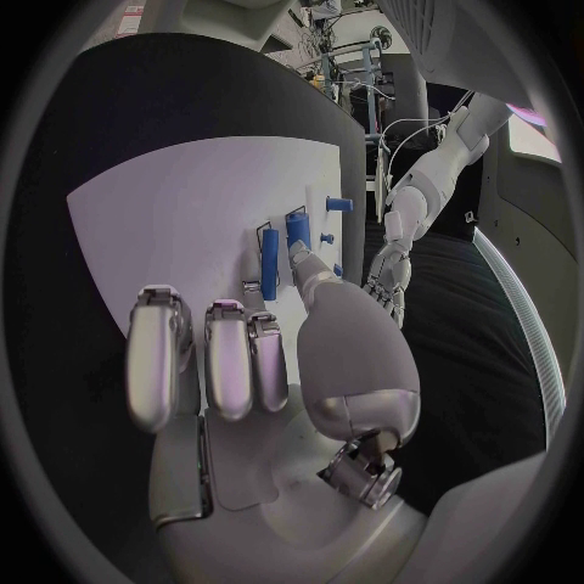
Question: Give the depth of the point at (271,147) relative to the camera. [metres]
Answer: Approximately 0.145 metres.

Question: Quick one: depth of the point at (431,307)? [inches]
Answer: Approximately 40.7 inches.

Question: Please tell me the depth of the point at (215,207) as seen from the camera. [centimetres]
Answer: Approximately 11.2 centimetres.

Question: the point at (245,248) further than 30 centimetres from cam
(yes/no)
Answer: No.

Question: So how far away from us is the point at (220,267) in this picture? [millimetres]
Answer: Approximately 125 millimetres.

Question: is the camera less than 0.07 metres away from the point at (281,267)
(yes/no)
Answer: No.

